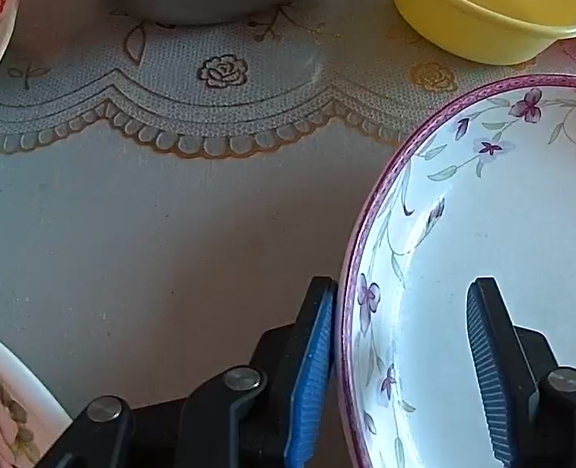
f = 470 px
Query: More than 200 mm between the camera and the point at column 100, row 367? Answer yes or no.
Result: no
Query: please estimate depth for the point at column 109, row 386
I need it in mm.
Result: ~131 mm
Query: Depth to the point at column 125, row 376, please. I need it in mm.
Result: ~133 mm
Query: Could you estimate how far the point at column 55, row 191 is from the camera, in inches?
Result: ~6.2 in
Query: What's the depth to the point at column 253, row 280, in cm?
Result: ~14.9 cm
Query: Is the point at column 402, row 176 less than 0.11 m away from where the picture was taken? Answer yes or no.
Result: no
